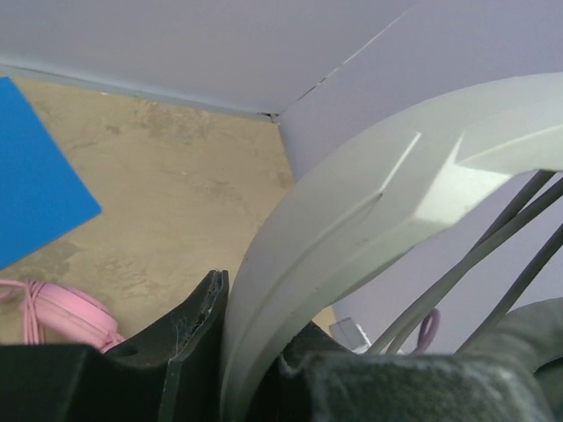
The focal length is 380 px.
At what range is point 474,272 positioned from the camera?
643mm

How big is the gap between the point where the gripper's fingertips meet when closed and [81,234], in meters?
0.451

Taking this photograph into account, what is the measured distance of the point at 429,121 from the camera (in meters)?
0.071

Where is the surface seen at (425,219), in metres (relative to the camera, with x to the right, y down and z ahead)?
(0.023, 0.001, 0.061)

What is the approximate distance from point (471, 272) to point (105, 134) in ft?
2.116

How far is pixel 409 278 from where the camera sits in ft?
2.358

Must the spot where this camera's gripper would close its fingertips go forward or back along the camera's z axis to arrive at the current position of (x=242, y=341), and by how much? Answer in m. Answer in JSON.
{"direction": "back", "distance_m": 0.070}

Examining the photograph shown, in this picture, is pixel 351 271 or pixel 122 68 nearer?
pixel 351 271

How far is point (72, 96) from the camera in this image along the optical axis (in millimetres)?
576

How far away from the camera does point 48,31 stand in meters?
0.510

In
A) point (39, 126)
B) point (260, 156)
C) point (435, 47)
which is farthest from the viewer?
point (260, 156)

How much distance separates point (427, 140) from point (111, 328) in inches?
17.03

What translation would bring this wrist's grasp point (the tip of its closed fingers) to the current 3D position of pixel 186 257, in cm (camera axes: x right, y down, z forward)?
(-14.1, 4.9, 46.5)

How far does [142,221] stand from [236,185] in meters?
0.218

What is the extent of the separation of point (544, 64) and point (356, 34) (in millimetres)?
317

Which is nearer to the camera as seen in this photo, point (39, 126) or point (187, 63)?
point (39, 126)

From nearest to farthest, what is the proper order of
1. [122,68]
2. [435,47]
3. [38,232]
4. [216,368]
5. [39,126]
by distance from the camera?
1. [216,368]
2. [38,232]
3. [39,126]
4. [122,68]
5. [435,47]

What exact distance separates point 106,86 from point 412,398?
27.95 inches

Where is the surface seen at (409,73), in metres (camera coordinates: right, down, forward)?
(0.236, -0.255, 0.712)

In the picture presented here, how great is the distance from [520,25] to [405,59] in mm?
183

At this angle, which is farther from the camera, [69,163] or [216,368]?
[69,163]

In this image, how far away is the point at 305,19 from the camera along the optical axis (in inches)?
25.62

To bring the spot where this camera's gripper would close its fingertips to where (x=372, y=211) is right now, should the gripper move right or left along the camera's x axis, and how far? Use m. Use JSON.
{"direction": "right", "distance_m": 0.030}

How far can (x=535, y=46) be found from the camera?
0.579m

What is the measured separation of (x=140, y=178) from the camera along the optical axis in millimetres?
605

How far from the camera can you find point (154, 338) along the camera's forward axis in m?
0.078

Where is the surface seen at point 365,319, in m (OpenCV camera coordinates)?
(0.172, 0.224, 0.783)
